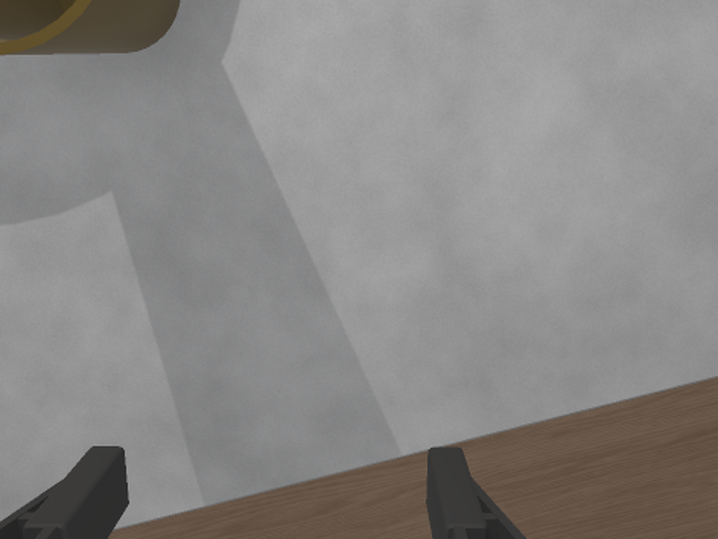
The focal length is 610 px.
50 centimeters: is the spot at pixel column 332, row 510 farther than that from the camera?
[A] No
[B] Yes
B

